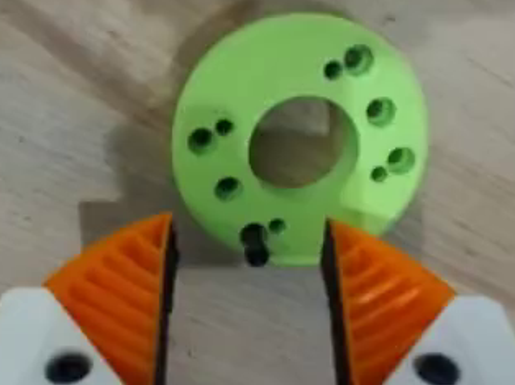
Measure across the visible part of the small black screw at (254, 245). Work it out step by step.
Physical size ≈ 1.5 cm
Opposite edges: (251, 224), (258, 266)
Apparent size = √((258 - 251)² + (266 - 224)²) = 43 px
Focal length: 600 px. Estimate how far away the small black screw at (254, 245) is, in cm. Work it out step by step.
Depth = focal length × physical size / apparent size = 600 × 1.5 / 43 = 20.9 cm
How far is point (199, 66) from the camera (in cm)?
19.2
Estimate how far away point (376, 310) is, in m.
0.139
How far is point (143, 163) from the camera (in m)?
0.218
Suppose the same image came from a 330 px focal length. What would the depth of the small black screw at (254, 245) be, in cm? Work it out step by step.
Depth = focal length × physical size / apparent size = 330 × 1.5 / 43 = 11.5 cm
